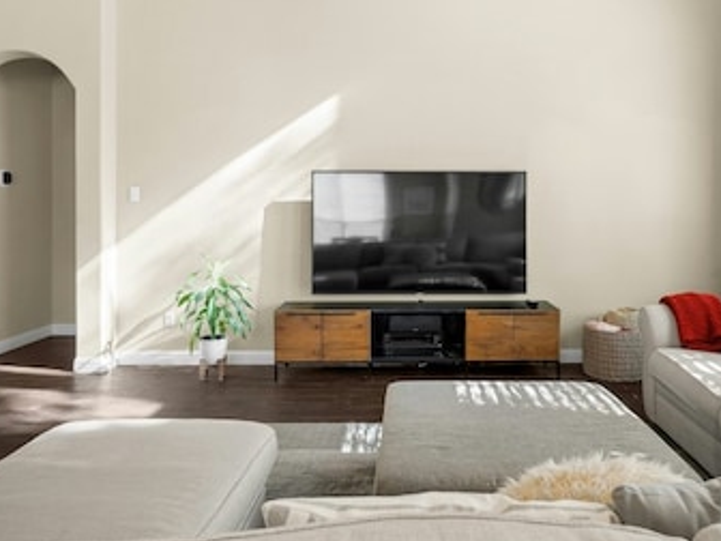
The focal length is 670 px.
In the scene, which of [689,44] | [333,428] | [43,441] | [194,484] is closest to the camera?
[194,484]

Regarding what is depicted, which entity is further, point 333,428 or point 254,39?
point 254,39

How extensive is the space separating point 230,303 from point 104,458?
3.05 metres

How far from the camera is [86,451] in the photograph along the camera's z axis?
1820 millimetres

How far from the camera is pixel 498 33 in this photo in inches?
189

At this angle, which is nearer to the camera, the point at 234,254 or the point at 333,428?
the point at 333,428

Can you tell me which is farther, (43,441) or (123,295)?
(123,295)

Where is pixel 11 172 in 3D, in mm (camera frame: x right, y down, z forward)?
(-2873, -830, 5768)

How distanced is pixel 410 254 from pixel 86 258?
7.56 ft

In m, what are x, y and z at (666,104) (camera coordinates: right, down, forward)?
(2.29, -1.24, 4.73)

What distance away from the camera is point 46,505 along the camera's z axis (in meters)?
1.48

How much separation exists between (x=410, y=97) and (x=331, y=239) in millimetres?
1205

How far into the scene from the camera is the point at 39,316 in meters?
6.21

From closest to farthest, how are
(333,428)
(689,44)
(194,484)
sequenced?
(194,484) < (333,428) < (689,44)

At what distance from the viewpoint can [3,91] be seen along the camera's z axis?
220 inches

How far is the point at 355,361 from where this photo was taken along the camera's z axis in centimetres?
471

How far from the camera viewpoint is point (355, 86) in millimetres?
4897

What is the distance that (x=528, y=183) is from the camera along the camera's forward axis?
4861 mm

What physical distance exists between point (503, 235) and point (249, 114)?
81.8 inches

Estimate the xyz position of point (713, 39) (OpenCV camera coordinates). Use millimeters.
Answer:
(2640, -1722, 4653)

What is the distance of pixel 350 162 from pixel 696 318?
104 inches

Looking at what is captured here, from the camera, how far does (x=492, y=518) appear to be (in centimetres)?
63

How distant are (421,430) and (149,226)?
3.50 meters
